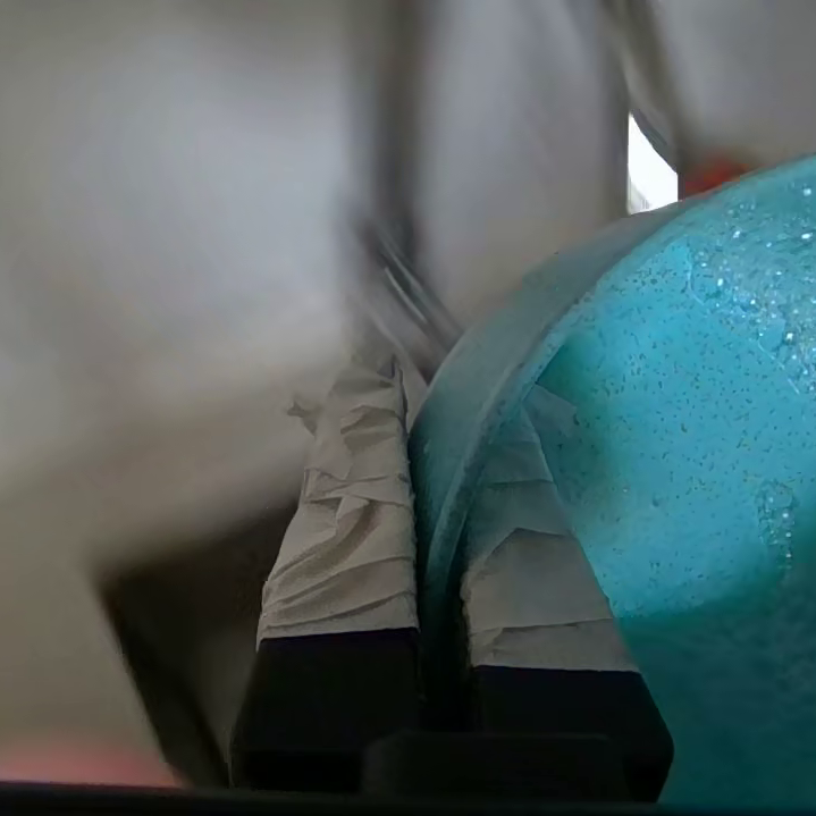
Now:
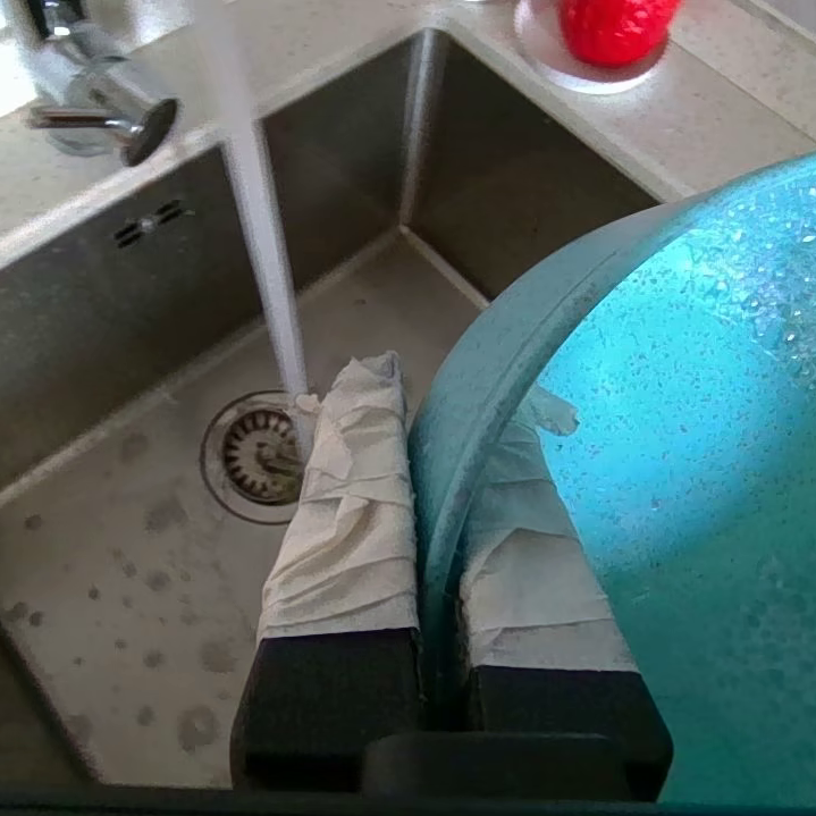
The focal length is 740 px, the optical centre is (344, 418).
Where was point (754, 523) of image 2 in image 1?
moved
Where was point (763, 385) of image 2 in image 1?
moved
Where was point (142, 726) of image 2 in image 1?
out of view
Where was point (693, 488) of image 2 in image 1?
moved
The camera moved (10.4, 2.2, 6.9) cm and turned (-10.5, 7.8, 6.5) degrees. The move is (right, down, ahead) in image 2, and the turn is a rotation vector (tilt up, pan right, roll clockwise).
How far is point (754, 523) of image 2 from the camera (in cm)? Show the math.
In image 1: it moved, so can't triangulate
Estimated depth ≈ 15.2 cm
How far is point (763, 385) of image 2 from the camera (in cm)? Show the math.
In image 1: it moved, so can't triangulate
Estimated depth ≈ 14.4 cm
